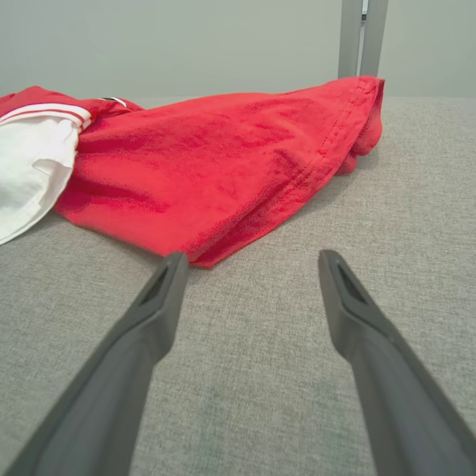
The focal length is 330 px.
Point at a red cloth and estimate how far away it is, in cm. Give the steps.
Position in the image: (200, 169)
Edge pixels: (56, 203), (355, 162)
Apparent size = sqrt((355 - 56)^2 + (203 - 162)^2) = 302 px
True size: about 22.4 cm
Distance from the camera = focal length * true size / apparent size = 330 * 22.4 / 302 = 24.5 cm
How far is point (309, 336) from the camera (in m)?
0.159
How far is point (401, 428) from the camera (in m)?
0.061
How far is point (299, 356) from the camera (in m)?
0.153
